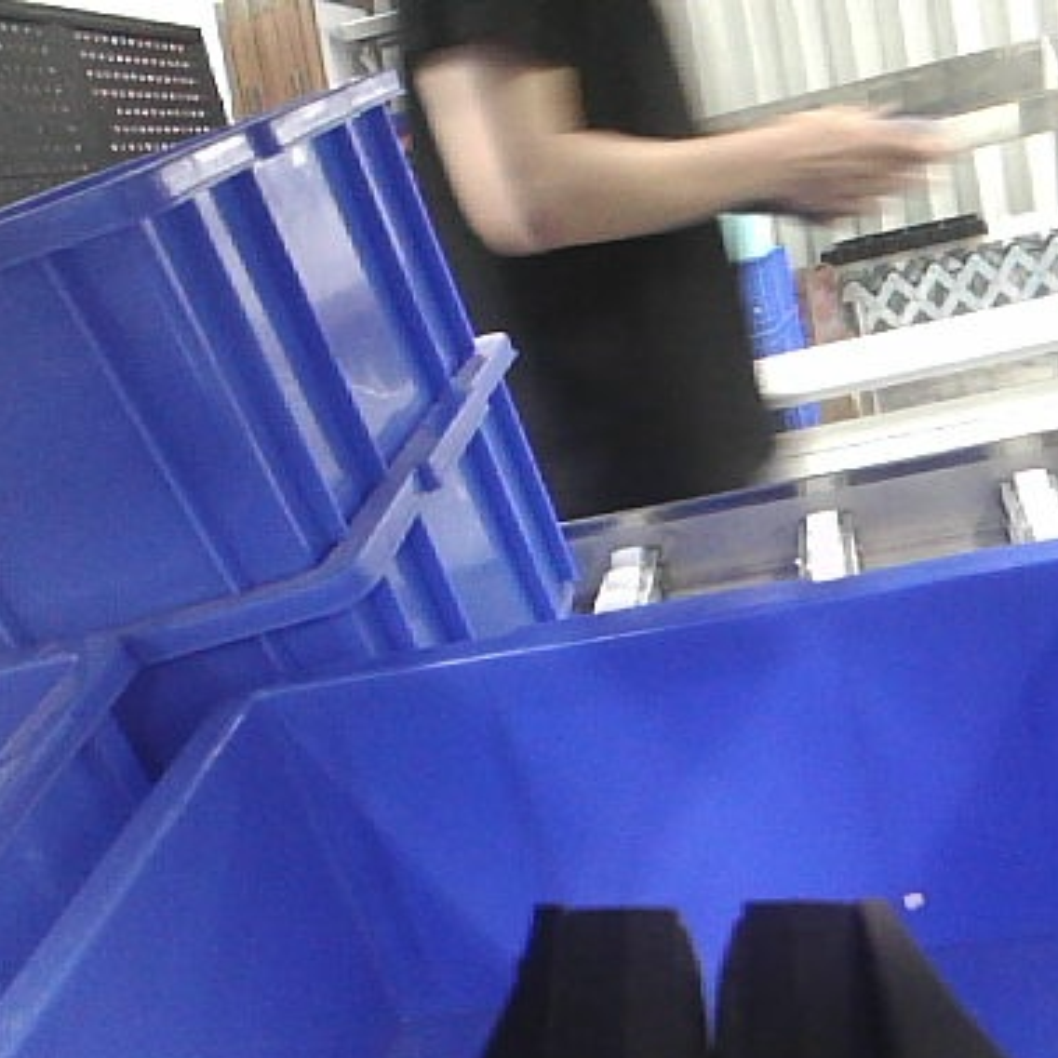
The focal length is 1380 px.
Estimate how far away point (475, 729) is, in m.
0.535
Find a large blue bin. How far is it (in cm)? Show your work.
Position in the image: (115, 403)
Edge pixels: (43, 197), (183, 604)
Size in the image = √((183 − 43)² + (604 − 197)²) = 430 px
Physical size ≈ 15.7 cm
Depth = focal length × physical size / size in the image = 1380 × 15.7 / 430 = 50.4 cm
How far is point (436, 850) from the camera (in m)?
0.561
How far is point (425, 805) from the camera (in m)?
0.552
